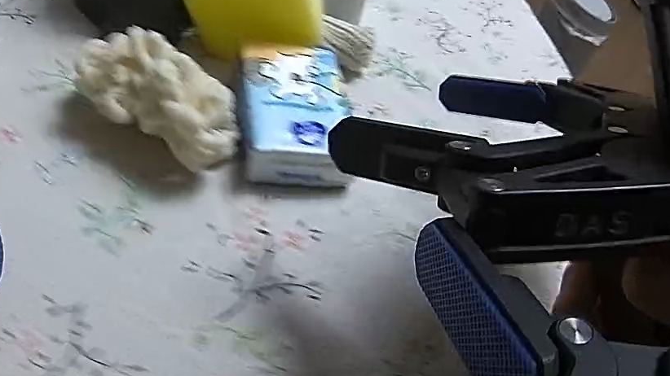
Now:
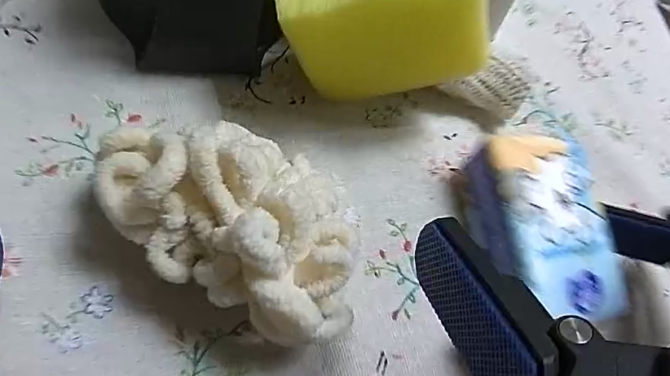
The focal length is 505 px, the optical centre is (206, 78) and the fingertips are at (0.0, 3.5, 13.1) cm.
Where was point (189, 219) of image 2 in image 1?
[130, 78]
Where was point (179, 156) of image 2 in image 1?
[123, 40]
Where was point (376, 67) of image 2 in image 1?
[243, 21]
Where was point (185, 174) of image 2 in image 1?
[127, 50]
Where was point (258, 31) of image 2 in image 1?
[175, 8]
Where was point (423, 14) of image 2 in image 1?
out of view
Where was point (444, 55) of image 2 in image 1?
[285, 14]
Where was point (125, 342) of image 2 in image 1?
[89, 178]
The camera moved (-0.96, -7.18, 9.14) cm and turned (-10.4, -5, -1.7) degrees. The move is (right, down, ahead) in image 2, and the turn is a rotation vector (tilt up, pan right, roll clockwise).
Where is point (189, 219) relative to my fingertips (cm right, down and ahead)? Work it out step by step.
Match in image 1: (130, 78)
Lens distortion: small
Corrected for the turn = (130, 78) rotated by (10.4, 5, 1.7) degrees = (175, -16)
Parallax in y = -16 - 219 = -235 px
Pixels from centre = -16 - 78 = -94 px
Depth = (focal length × move down - pixels from centre × move ahead) / parallax = (505 × (-7.18) - (-94) × 9.14) / (-235) = (-3625.9 - (-859.16)) / (-235) = -2766.74 / (-235) = 11.8 cm
Right of the camera = (x - centre x) × depth / focal length = (189 - 206) × 11.8 / 505 = -0.4 cm
Down from the camera = (y - centre y) × depth / focal length = (219 - 78) × 11.8 / 505 = 3.3 cm
From the fingertips = (right, down, depth) - fingertips = (-0.4, 3.3, 11.8) - (0.0, 3.5, 13.1) = (-0.4, -0.2, -1.3) cm
Would closing now pinch that exact spot? yes
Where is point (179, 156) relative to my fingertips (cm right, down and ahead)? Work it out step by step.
Match in image 1: (123, 40)
Lens distortion: small
Corrected for the turn = (123, 40) rotated by (10.4, 5, 1.7) degrees = (169, -56)
Parallax in y = -56 - 156 = -212 px
Pixels from centre = -56 - 78 = -134 px
Depth = (focal length × move down - pixels from centre × move ahead) / parallax = (505 × (-7.18) - (-134) × 9.14) / (-212) = (-3625.9 - (-1224.76)) / (-212) = -2401.14 / (-212) = 11.3 cm
Right of the camera = (x - centre x) × depth / focal length = (179 - 206) × 11.3 / 505 = -0.6 cm
Down from the camera = (y - centre y) × depth / focal length = (156 - 78) × 11.3 / 505 = 1.7 cm
From the fingertips = (right, down, depth) - fingertips = (-0.6, 1.7, 11.3) - (0.0, 3.5, 13.1) = (-0.6, -1.8, -1.8) cm
Would closing now pinch that exact spot? no
